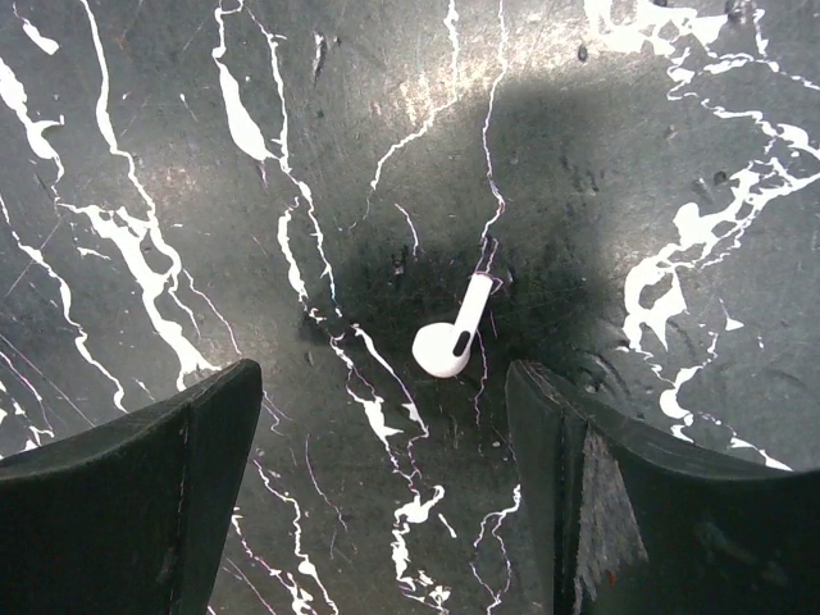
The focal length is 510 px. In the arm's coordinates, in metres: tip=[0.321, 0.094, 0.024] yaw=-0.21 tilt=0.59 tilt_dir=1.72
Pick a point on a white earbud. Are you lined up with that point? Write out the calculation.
White earbud: pixel (451, 337)
Where the gripper would land: (392, 354)
Error right in the picture ≈ 0.020 m
Error up in the picture ≈ 0.011 m
Picture right, in the arm's axes = (cos(yaw), sin(yaw)) = (cos(-0.21), sin(-0.21)) = (0.978, -0.208)
Picture up, in the arm's axes = (-sin(yaw), cos(yaw)) = (0.208, 0.978)
Move = error right × picture right + error up × picture up = 0.020 × (0.978, -0.208) + 0.011 × (0.208, 0.978) = (0.022, 0.007) m
Goal = tip + move = (0.321, 0.094) + (0.022, 0.007) = (0.343, 0.101) m
Distance to move = √(0.022² + 0.007²) = 0.023 m
Lined up (within 0.02 m)? 0.023 ≥ 0.02, so no
